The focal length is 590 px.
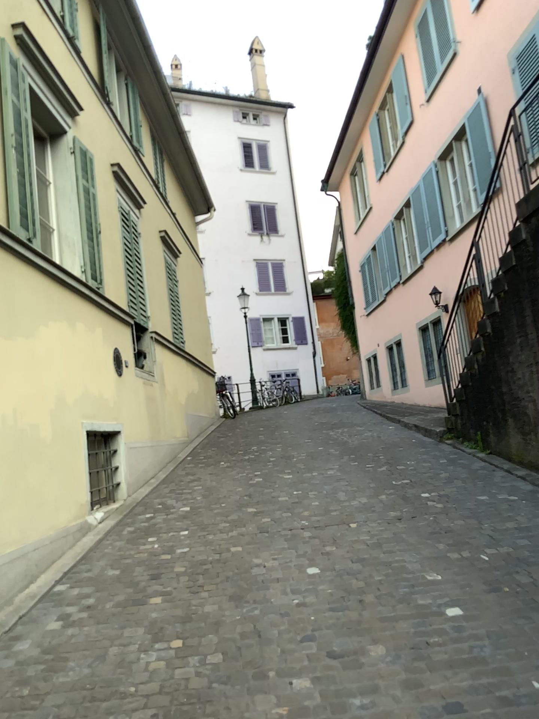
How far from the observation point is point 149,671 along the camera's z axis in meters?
2.86

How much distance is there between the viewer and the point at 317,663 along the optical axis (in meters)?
2.83

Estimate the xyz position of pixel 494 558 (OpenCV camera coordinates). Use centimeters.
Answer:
(149, 135, 396)

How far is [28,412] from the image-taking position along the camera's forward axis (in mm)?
4465

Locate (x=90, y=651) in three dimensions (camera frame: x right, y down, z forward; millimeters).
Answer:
(-947, 1541, 3104)

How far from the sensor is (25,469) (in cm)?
432

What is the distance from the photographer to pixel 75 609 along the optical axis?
3.64 metres

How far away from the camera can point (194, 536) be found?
4.94m

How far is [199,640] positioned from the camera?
313 cm

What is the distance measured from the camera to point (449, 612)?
324 cm

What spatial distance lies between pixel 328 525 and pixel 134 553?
158cm

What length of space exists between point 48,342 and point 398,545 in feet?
10.7

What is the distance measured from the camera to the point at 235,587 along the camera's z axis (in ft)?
12.5

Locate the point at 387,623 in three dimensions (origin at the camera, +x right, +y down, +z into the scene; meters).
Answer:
(0.62, 1.42, 3.17)
